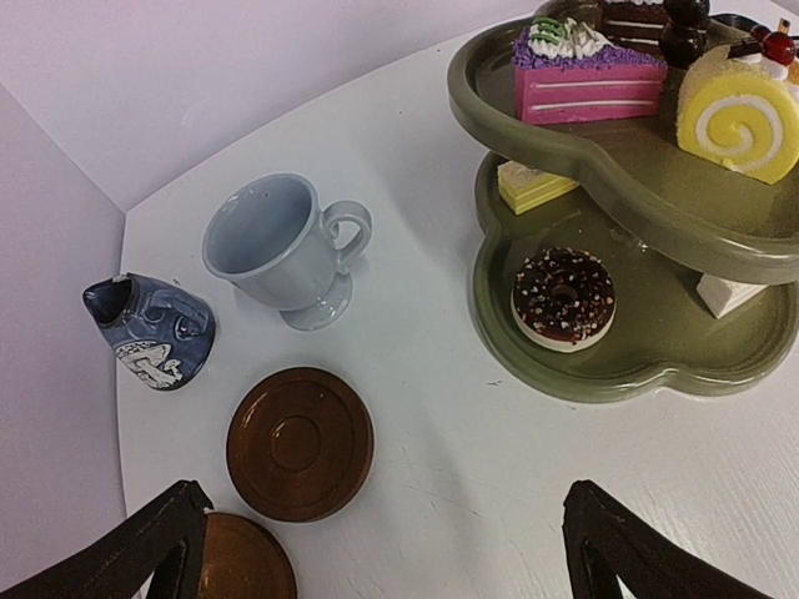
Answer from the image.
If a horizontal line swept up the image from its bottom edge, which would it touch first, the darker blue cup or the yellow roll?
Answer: the darker blue cup
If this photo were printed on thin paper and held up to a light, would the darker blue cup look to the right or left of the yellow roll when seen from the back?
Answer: right
